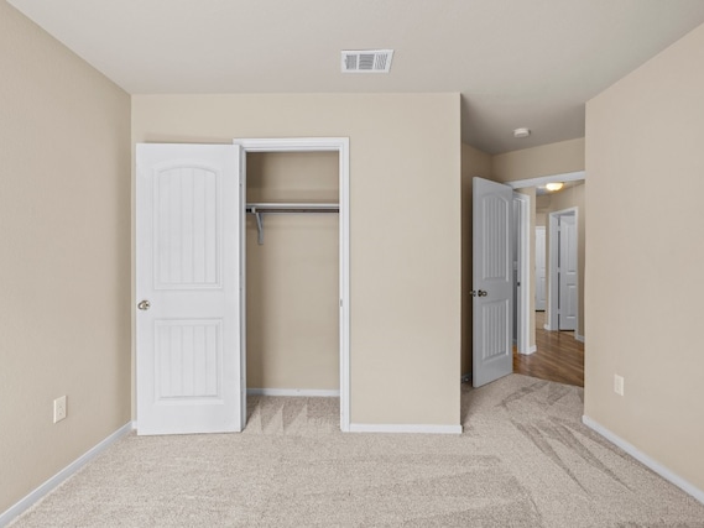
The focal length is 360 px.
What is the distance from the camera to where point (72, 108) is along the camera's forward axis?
2.12 metres

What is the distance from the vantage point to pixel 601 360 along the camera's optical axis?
8.89ft

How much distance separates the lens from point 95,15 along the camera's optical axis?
178 centimetres

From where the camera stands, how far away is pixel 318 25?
1.88 meters

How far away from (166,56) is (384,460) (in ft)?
9.23

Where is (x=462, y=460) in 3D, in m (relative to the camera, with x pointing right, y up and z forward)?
(0.69, -1.24, 2.30)

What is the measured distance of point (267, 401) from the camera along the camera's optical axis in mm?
3257

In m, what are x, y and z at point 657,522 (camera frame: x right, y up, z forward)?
(1.47, -1.25, 1.79)

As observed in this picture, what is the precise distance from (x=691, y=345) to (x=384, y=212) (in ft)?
6.30

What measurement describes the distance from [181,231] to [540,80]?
2.71 metres

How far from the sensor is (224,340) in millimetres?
2612

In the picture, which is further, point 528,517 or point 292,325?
point 292,325

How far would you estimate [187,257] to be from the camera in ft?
8.44

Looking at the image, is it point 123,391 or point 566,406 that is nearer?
point 123,391

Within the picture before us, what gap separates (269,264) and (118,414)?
5.38ft

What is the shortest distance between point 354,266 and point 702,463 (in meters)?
2.21

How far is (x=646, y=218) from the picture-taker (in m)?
2.32

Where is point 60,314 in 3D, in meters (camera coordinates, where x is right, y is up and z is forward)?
(-1.67, -0.29, 2.03)

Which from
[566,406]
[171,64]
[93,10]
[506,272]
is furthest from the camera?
[506,272]

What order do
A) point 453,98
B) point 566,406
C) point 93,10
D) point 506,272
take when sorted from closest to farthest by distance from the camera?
point 93,10, point 453,98, point 566,406, point 506,272

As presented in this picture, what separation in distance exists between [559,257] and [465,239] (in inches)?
139

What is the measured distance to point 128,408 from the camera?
2645mm

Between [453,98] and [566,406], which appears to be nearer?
[453,98]
